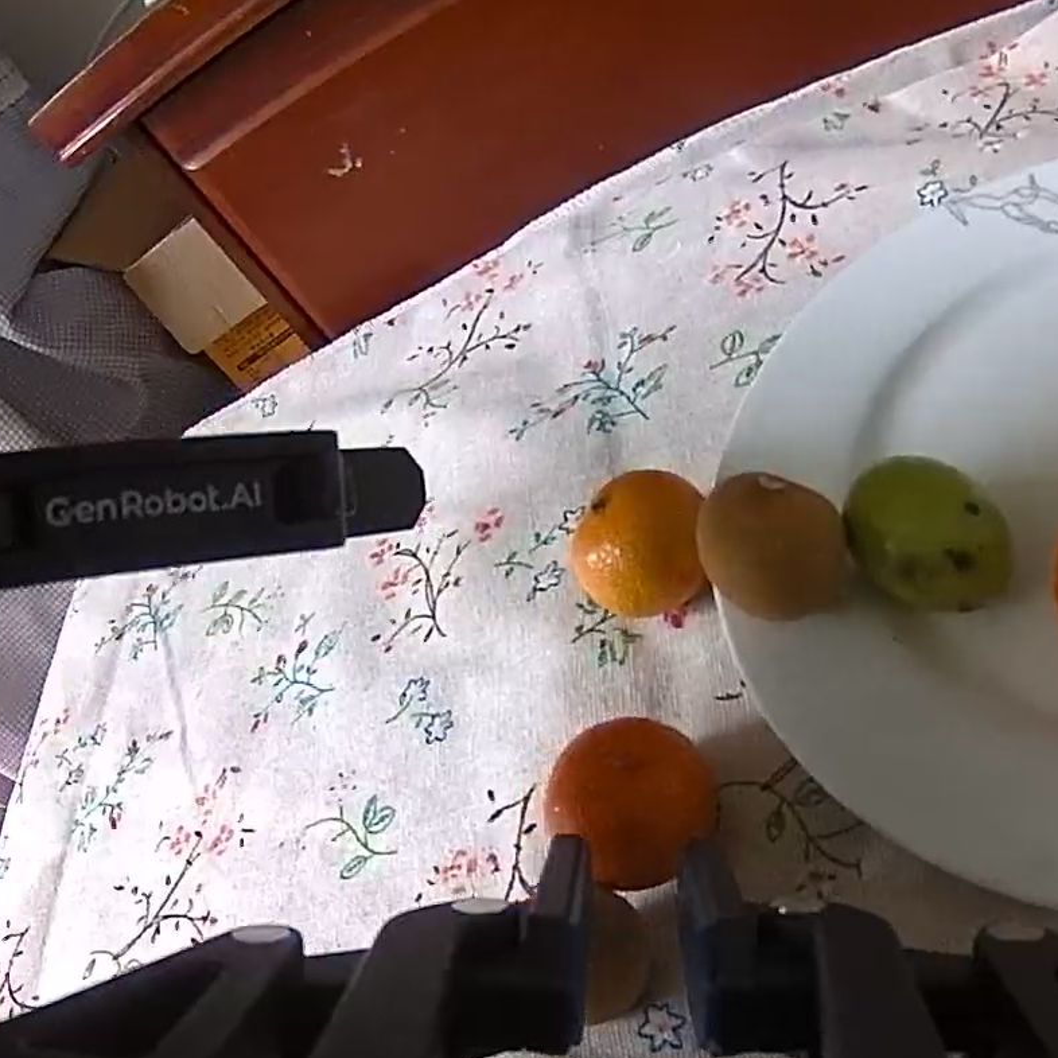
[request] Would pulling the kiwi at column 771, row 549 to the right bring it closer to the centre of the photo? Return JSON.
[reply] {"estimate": "no"}
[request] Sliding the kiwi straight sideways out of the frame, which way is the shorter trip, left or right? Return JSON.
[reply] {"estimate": "right"}
